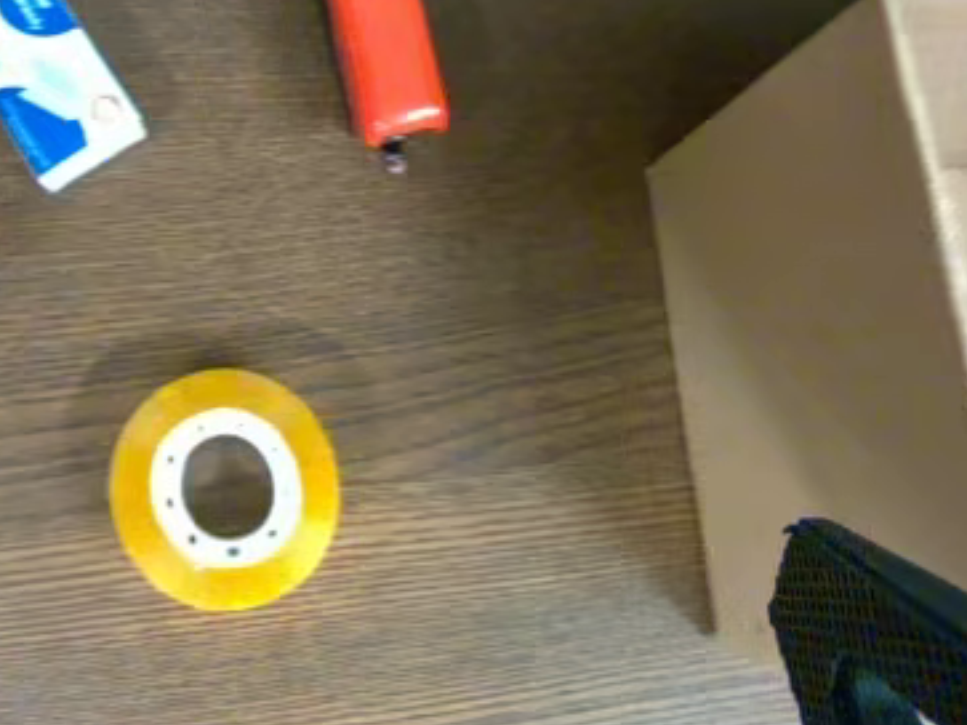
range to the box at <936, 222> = 149 mm
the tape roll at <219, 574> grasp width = 54 mm
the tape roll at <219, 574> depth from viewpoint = 199 mm
